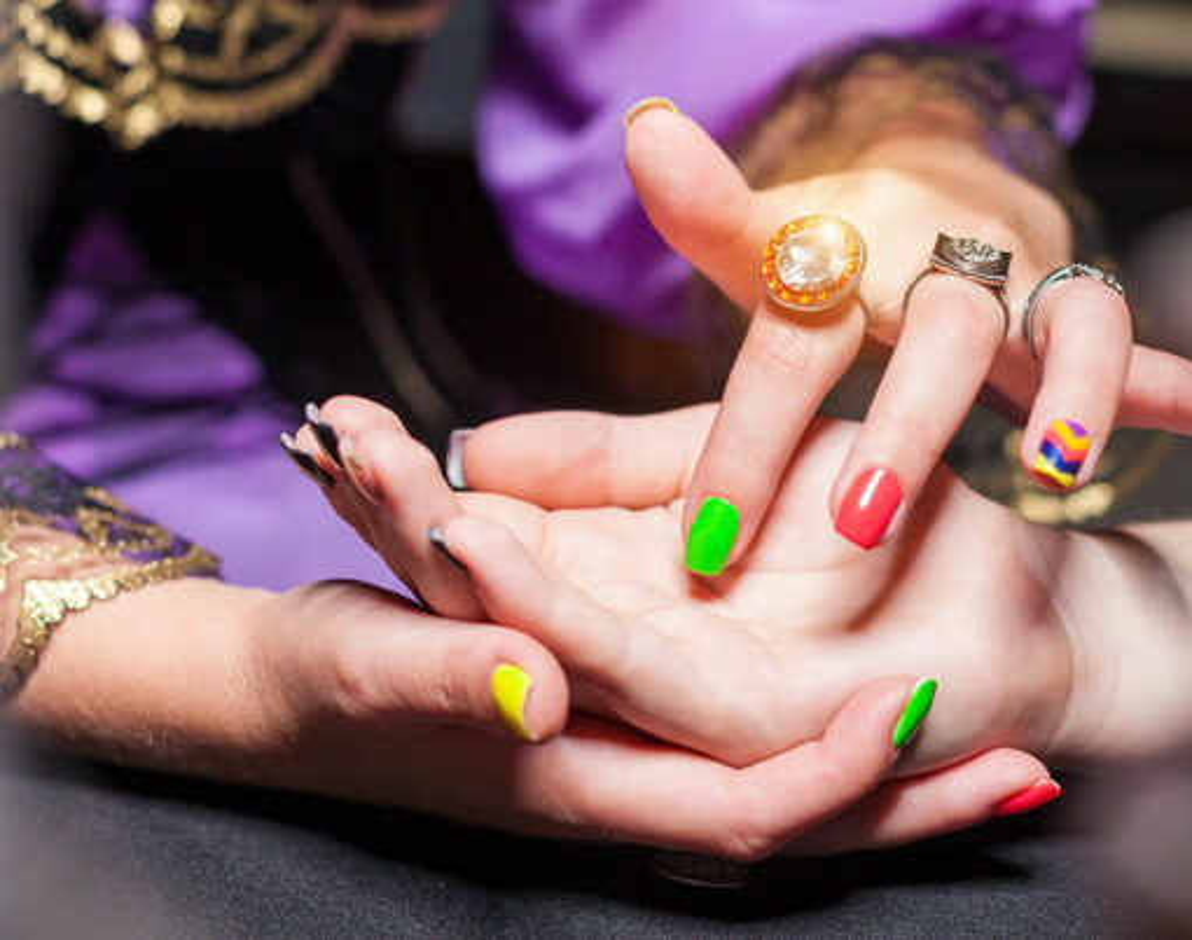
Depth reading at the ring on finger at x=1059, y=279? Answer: 14.0 inches
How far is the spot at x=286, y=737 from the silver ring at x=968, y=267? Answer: 6.3 inches
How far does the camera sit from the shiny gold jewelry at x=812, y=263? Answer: 13.9 inches
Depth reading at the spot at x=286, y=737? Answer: 14.3 inches
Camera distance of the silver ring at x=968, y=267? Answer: 14.1 inches
